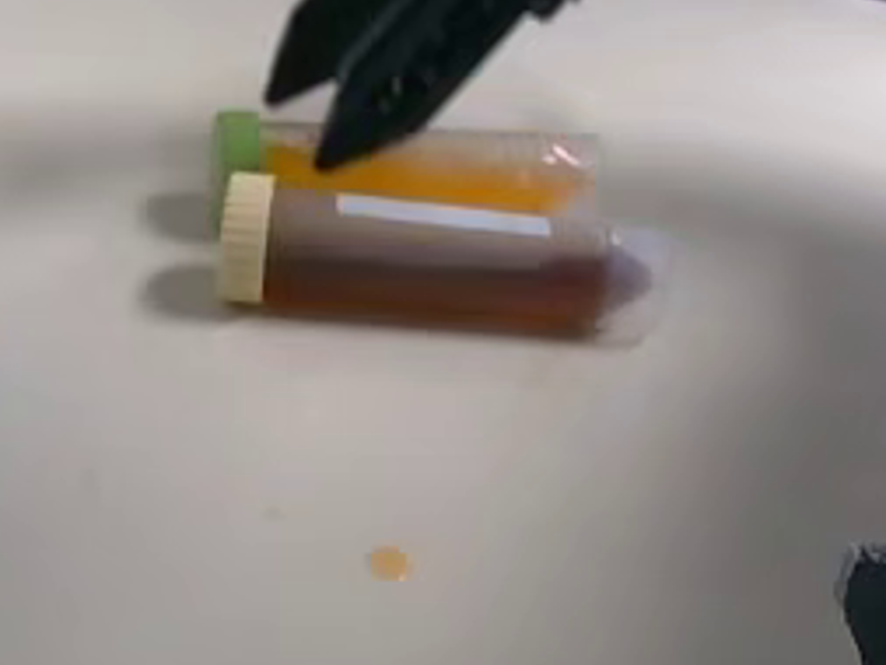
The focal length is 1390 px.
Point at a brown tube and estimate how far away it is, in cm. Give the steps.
Pixel: (302, 250)
Edge pixels: (221, 236), (648, 293)
Apparent size = sqrt((648 - 221)^2 + (293 - 236)^2) = 431 px
Actual size ≈ 11.9 cm
Distance from the camera = focal length * actual size / apparent size = 1390 * 11.9 / 431 = 38.4 cm
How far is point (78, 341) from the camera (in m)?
0.346
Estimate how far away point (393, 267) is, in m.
0.365
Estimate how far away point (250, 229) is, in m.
0.358
